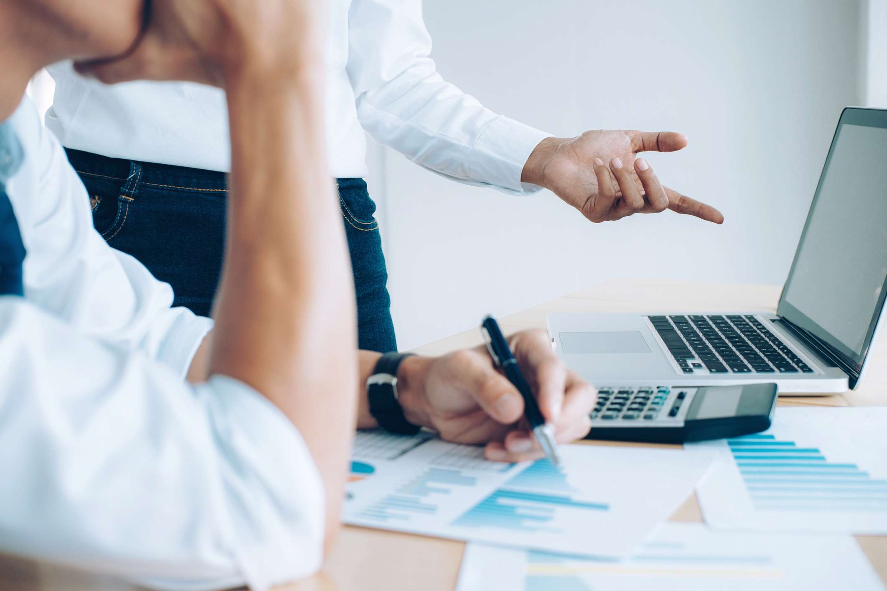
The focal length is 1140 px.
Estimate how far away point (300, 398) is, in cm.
66.7
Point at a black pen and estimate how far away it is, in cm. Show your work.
Pixel: (522, 387)
Edge pixels: (484, 318), (559, 467)
Span in the image = √((559 − 484)² + (467 − 318)²) = 167 px
Real span ≈ 11.8 cm
Distance = focal length × real span ÷ span in the image = 1140 × 11.8 ÷ 167 = 80.6 cm
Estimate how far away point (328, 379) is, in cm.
67.7
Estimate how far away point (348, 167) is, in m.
1.319
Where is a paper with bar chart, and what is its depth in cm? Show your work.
Pixel: (519, 492)
Edge pixels: (348, 487), (684, 498)
Span in the image = √((684 − 348)² + (498 − 487)²) = 336 px
Real span ≈ 22.3 cm
Distance = focal length × real span ÷ span in the image = 1140 × 22.3 ÷ 336 = 75.7 cm
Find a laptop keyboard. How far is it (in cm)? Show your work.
Pixel: (726, 345)
Edge pixels: (653, 326), (812, 370)
Span in the image = √((812 − 653)² + (370 − 326)²) = 165 px
Real span ≈ 15.6 cm
Distance = focal length × real span ÷ span in the image = 1140 × 15.6 ÷ 165 = 107.8 cm
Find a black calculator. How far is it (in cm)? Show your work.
Pixel: (682, 412)
Edge pixels: (591, 417), (774, 407)
Span in the image = √((774 − 591)² + (417 − 407)²) = 183 px
Real span ≈ 13.6 cm
Distance = focal length × real span ÷ span in the image = 1140 × 13.6 ÷ 183 = 84.7 cm
